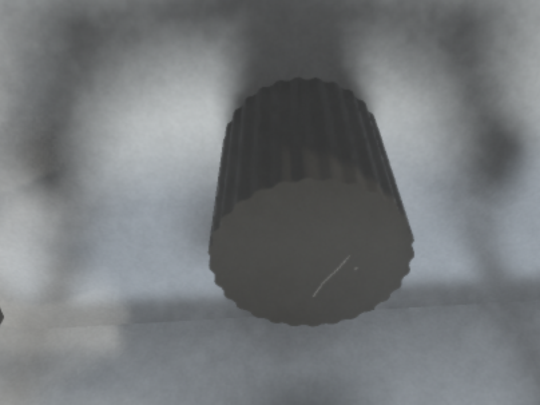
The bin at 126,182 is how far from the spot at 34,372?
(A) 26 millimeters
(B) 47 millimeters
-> (B)
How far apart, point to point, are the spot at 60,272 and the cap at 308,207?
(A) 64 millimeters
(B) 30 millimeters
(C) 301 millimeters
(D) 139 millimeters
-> (A)
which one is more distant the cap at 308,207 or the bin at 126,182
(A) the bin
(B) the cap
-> (A)
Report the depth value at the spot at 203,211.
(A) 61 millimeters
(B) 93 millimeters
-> (B)
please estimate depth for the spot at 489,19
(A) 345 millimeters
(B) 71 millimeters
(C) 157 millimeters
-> (B)
